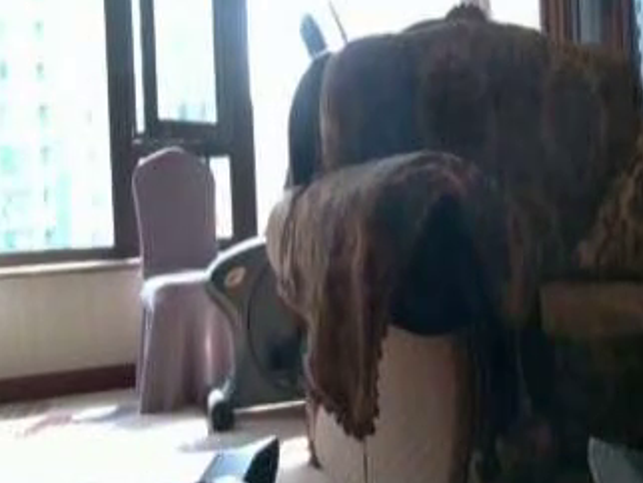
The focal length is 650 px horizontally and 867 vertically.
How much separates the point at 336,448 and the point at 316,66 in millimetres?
732

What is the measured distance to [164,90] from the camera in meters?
3.44

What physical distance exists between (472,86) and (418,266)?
29.97 inches

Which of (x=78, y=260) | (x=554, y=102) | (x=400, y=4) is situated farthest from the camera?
(x=400, y=4)

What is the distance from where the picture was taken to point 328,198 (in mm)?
1144

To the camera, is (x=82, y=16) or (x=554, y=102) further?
(x=82, y=16)

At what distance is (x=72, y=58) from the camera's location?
11.003 feet

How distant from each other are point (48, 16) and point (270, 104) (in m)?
1.11

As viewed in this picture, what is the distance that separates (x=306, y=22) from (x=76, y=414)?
159.6cm

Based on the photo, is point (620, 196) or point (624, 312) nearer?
point (624, 312)

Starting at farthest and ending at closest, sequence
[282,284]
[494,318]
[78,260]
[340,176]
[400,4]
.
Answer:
[400,4] → [78,260] → [282,284] → [340,176] → [494,318]

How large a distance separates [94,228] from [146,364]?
0.78 meters

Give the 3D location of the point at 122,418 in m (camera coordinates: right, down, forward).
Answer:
(-0.814, 0.551, 2.806)

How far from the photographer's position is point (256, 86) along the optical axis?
3597mm

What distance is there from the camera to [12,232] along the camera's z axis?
328.8 centimetres

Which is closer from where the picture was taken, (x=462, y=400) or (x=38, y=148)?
(x=462, y=400)

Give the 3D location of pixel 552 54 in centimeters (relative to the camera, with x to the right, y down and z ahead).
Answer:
(62.3, -37.9, 168.5)

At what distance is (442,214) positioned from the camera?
3.029 ft

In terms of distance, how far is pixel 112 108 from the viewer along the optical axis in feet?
11.07

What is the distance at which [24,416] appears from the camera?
294.0 centimetres

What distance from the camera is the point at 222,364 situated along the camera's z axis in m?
2.91

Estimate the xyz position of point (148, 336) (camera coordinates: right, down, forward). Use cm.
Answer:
(-72.2, 30.2, 285.7)

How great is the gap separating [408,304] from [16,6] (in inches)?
116.81
